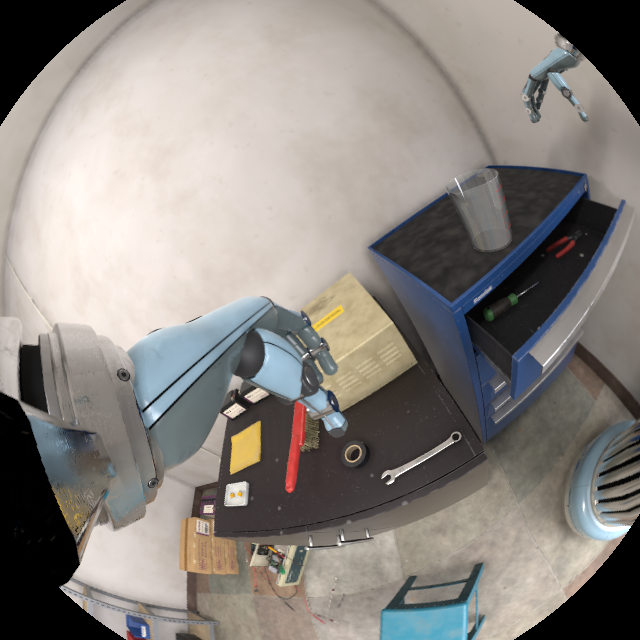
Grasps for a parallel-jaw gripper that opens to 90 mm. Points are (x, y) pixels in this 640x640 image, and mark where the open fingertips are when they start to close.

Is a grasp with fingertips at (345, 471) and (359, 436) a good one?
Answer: Yes

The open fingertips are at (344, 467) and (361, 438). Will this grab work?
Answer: Yes

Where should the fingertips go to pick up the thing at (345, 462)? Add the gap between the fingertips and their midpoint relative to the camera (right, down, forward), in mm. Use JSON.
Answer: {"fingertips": [[347, 470], [365, 439]], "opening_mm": 81, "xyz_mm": [81, 295, 428]}

